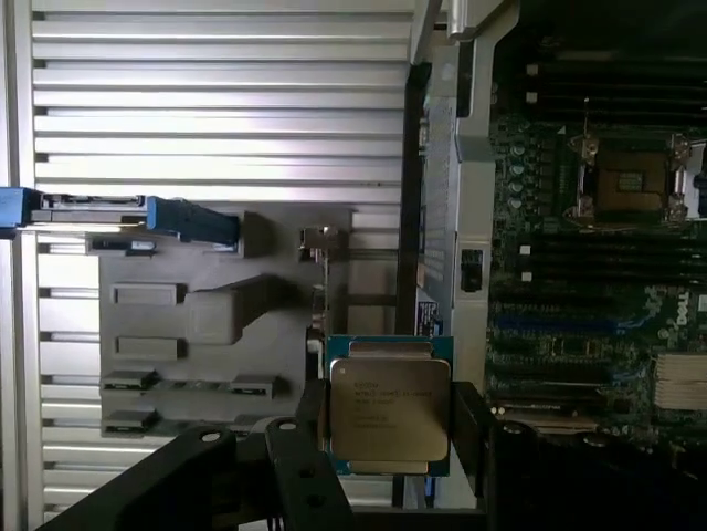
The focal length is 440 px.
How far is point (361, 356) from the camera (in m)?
0.146
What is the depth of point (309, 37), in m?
0.366
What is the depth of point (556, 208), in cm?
34.8
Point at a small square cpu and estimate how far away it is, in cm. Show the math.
Position in the image: (391, 382)
Edge pixels: (387, 473), (389, 336)
Apparent size = √((389 - 387)² + (473 - 336)²) = 137 px
Physical size ≈ 4.6 cm
Depth = focal length · physical size / apparent size = 440 · 4.6 / 137 = 14.8 cm
